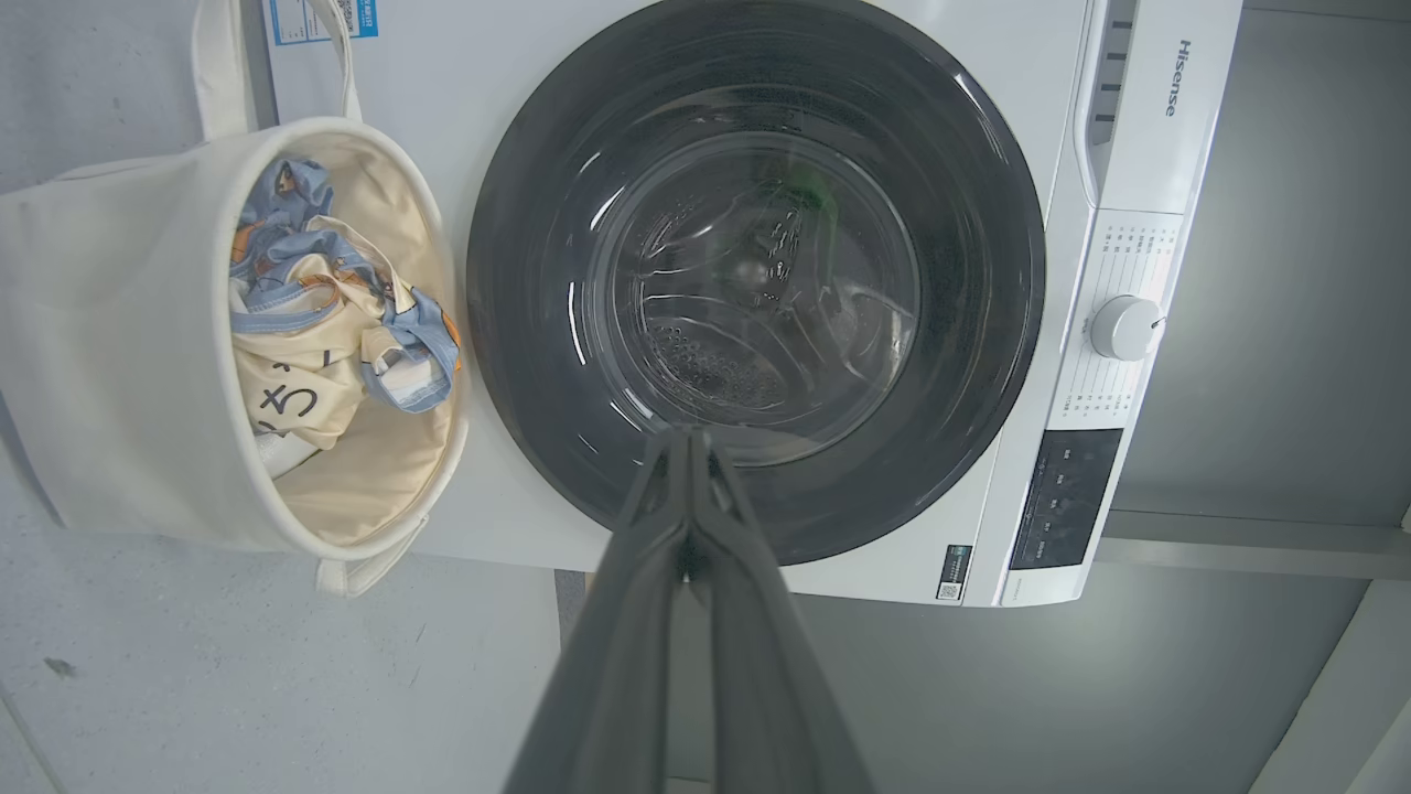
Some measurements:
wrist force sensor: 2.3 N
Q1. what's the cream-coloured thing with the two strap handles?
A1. A fabric laundry basket

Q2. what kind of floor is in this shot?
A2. It's a smooth, light grey floor with a few scuffs and marks.

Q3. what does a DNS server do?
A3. It translates domain names into IP addresses so computers can find each other.

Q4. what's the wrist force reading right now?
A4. 2.3 N

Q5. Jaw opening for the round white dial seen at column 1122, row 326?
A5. 50 mm

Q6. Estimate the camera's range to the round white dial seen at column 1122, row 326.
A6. 436 mm

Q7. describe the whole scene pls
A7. A white front-loading Hisense washing machine appears turned on its side in the frame, with its big dark round door in the middle. A cream fabric basket with blue and cream clothes in it stands in front of the machine on a grey floor. The dark gripper jaws come in from the bottom edge.

